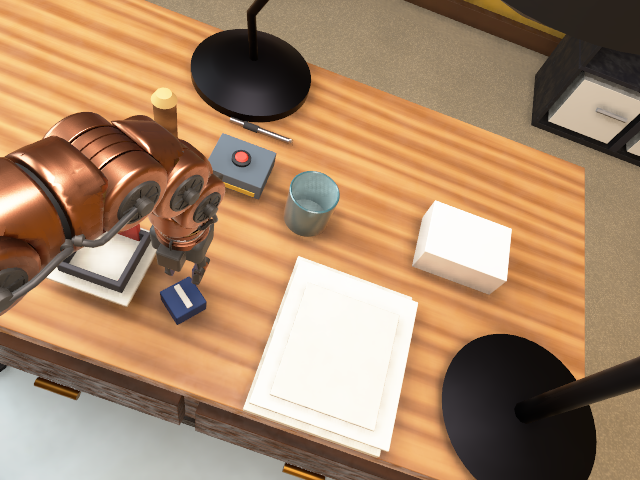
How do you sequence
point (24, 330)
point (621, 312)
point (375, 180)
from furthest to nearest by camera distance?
1. point (621, 312)
2. point (375, 180)
3. point (24, 330)

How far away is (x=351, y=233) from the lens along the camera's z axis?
97.1cm

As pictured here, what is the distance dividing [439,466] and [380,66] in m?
1.983

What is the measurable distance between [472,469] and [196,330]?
1.592 feet

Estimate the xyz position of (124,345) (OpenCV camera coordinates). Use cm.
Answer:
(-30.2, 16.3, 78.2)

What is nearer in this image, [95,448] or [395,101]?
[395,101]

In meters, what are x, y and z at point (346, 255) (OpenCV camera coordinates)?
(0.049, 0.029, 0.945)

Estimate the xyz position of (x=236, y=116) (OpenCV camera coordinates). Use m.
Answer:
(-0.172, -0.254, 1.041)

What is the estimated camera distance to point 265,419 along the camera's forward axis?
0.776 meters

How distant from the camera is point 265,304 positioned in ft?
2.834

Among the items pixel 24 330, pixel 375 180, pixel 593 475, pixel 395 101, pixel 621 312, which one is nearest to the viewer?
pixel 24 330

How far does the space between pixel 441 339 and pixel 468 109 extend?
1.738m

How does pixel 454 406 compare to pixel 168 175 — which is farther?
pixel 454 406

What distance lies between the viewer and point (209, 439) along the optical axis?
1441 mm

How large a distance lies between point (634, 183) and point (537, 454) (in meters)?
2.016

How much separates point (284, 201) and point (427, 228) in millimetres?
276

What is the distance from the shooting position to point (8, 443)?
133.3 centimetres

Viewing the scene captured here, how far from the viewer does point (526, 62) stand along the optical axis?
2.650 m

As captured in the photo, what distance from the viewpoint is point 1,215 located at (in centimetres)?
34.5

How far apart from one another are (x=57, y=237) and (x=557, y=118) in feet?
7.905

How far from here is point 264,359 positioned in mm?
795

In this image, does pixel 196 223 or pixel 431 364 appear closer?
pixel 196 223

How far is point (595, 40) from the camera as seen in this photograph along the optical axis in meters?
0.265
